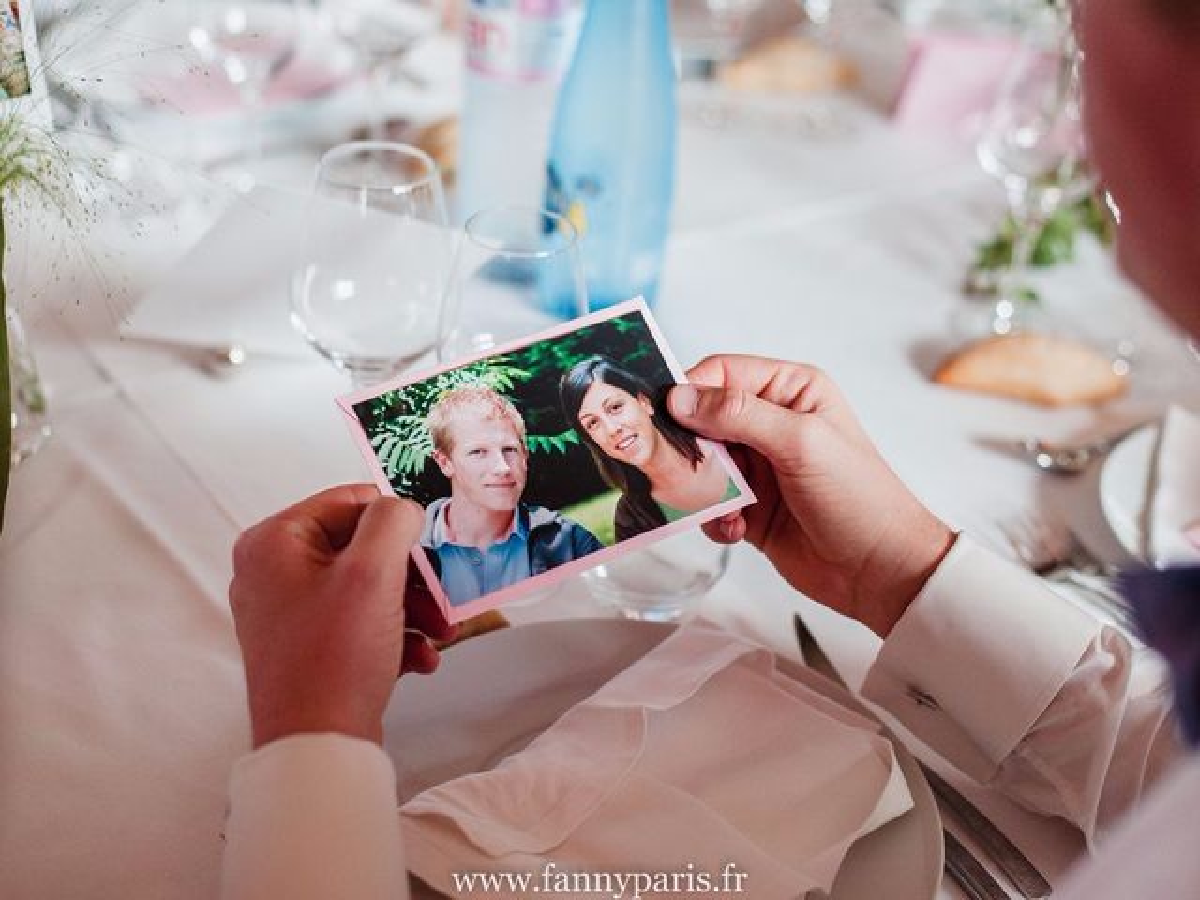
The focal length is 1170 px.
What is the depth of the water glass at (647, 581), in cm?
92.9
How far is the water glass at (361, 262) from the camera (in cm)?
96.3
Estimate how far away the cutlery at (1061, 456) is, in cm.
112.4
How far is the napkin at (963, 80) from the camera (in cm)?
171.0
